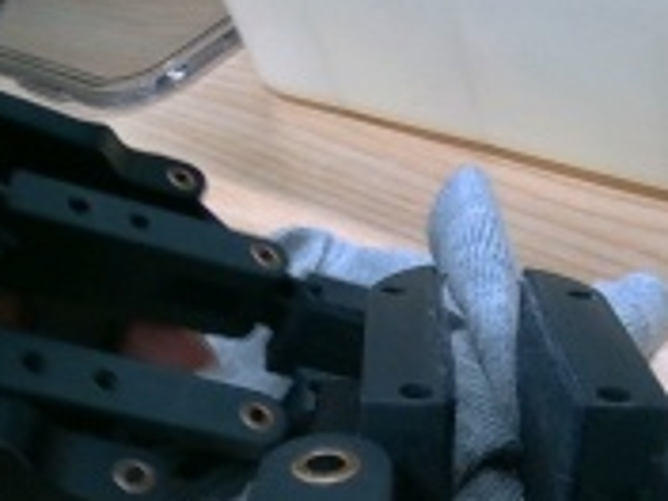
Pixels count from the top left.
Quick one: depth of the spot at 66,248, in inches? 5.6 inches
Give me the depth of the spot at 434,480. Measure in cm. 7.0 centimeters
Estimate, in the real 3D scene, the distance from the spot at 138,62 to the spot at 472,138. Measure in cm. 17.3 centimeters
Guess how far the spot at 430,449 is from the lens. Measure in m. 0.070 meters
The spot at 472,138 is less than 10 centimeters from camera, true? no
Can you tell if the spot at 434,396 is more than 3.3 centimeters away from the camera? yes
